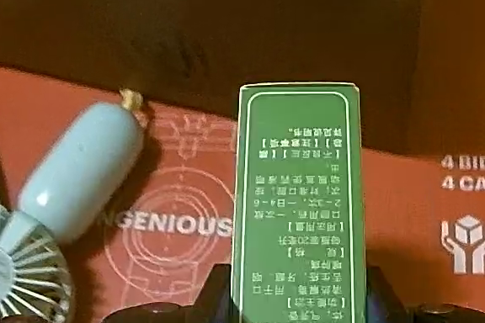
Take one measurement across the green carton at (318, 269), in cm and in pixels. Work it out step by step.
Real span: about 2.6 cm
Opposite edges: (231, 269), (366, 269)
Span in pixels = 366 - 231 = 135 px
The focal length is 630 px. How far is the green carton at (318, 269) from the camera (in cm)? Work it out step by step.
Depth = focal length * real span / span in pixels = 630 * 2.6 / 135 = 12.1 cm
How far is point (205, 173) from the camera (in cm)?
27.7
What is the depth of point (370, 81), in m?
0.234
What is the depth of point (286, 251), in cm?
12.4
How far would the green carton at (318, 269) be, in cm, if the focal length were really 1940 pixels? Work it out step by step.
Depth = focal length * real span / span in pixels = 1940 * 2.6 / 135 = 37.4 cm
